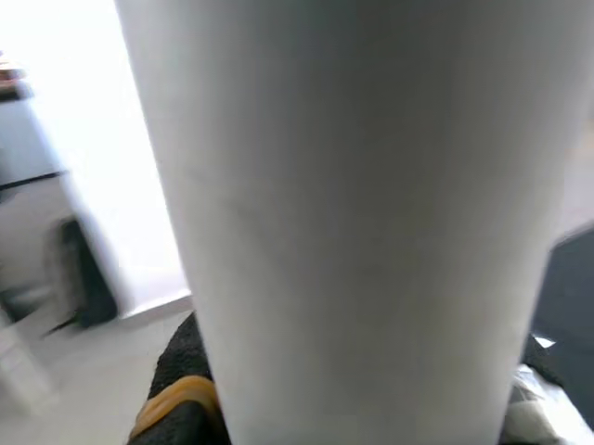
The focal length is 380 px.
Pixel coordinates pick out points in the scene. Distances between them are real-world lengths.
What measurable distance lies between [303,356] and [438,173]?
0.033 m

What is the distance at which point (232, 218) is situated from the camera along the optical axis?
49 millimetres

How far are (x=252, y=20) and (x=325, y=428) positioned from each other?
0.062 m

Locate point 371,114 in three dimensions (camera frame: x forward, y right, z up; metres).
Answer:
(0.041, 0.008, 0.012)

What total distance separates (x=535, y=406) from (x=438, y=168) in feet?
0.171

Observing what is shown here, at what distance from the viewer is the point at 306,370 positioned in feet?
0.187

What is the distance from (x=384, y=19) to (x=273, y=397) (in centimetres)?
5.7

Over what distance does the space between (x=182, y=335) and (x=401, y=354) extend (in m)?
0.043

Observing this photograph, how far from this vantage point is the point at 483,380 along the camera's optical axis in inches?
2.41

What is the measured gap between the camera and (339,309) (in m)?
0.051

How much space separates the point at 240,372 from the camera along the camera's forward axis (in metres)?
0.064

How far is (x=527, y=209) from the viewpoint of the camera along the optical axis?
0.161 ft

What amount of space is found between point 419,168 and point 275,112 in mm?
18

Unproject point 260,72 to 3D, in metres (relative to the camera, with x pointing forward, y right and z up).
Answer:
(0.041, -0.004, 0.016)

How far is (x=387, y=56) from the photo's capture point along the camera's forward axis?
3.9cm

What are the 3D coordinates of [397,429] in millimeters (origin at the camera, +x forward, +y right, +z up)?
(63, 17, -35)

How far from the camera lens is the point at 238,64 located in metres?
0.042

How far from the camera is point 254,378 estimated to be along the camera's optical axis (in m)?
0.062
